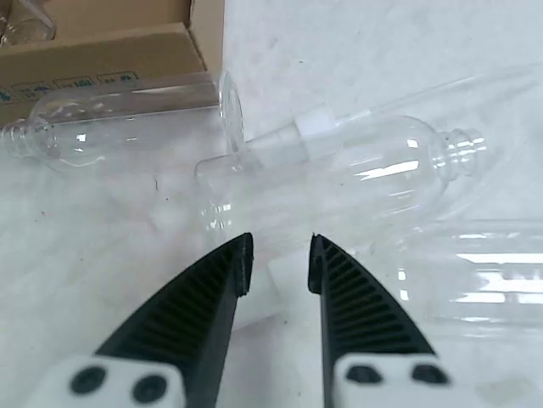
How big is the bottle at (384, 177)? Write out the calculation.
Real size ≈ 15.0 cm
Opposite edges: (203, 216), (484, 156)
Size in pixels = √((484 - 203)² + (216 - 156)²) = 287 px
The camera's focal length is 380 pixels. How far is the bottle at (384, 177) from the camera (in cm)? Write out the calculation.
Depth = focal length · real size / size in pixels = 380 · 15.0 / 287 = 19.9 cm
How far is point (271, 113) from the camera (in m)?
0.220
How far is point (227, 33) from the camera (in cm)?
25.3
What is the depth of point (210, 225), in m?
0.200
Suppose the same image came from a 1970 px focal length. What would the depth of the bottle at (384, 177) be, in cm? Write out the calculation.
Depth = focal length · real size / size in pixels = 1970 · 15.0 / 287 = 103.0 cm
